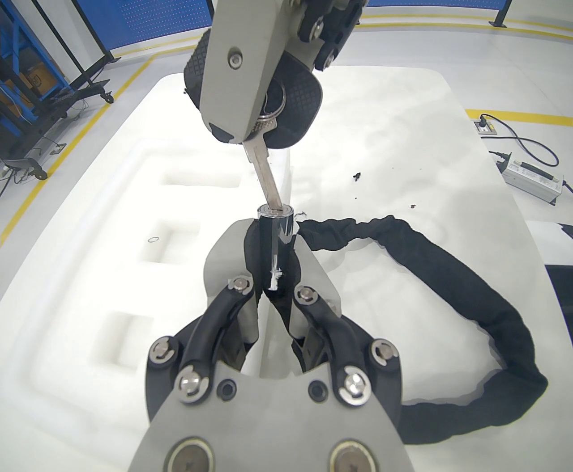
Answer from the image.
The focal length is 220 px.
1. Not the pixel distance, the real one: how far is the key at [264, 175] from the lock at [277, 225]? Reply in plain English.
Close to 2.6 cm.
2. Not the pixel distance, the real one: how far is point [395, 389] from point [241, 332]? Reply in plain English.
Close to 5.5 cm.
3. Not the pixel distance, the real one: how far is point [87, 225] from point [408, 251]? Reply in plain English.
Close to 32.6 cm.
4. Not the pixel distance, the real one: how far is point [155, 72] from point [360, 274]? Reply in plain English.
Close to 289.8 cm.
